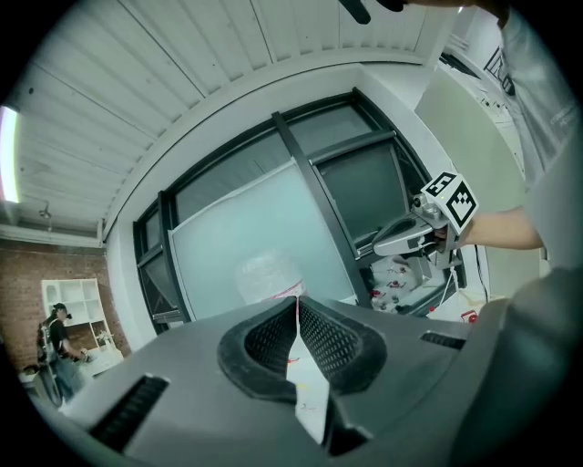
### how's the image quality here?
it's a bit soft and heavily warped by the fisheye lens, with dark corners.

### How far is the point located at 269,274 from me, looking through this camera, in centimeters?
44.4 cm, roughly.

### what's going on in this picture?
a fisheye view past a gripper's dark jaws shows a room with large dark-framed windows, a hand holding another device with a marker cube on it, and a person standing by a white shelf in the background.

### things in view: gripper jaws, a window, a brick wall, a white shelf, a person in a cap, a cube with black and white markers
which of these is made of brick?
wall

